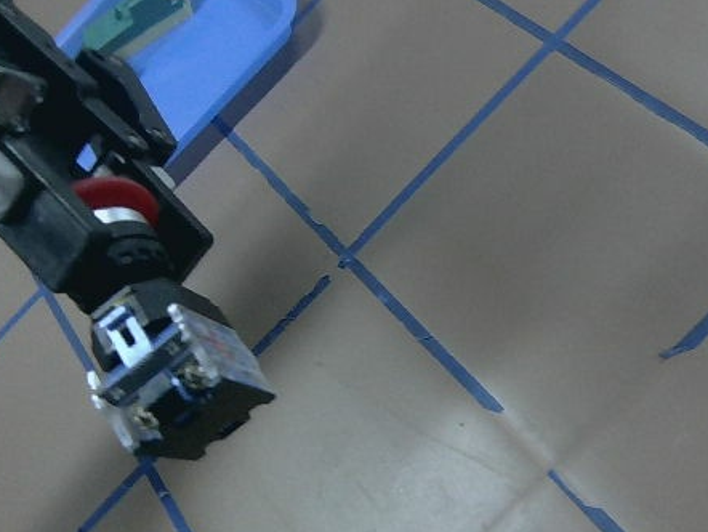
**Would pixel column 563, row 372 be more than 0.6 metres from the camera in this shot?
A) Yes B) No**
B)

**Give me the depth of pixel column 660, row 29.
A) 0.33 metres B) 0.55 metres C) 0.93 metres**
B)

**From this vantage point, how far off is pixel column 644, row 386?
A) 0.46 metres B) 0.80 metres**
A)

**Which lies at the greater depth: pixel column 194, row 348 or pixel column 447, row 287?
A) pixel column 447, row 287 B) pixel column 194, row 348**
A)

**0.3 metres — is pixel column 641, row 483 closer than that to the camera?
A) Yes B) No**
B)

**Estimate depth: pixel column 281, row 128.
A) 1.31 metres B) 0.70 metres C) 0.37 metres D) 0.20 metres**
B)

